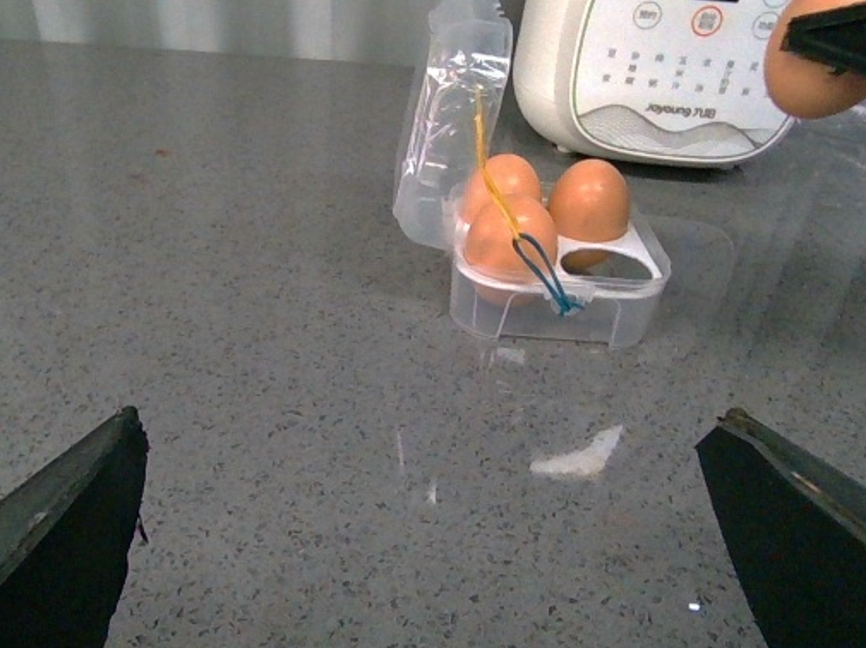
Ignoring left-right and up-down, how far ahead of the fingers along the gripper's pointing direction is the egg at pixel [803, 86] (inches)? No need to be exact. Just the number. 7
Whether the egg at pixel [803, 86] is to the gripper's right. yes
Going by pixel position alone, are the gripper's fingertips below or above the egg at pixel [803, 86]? below
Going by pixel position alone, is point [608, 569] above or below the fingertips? below
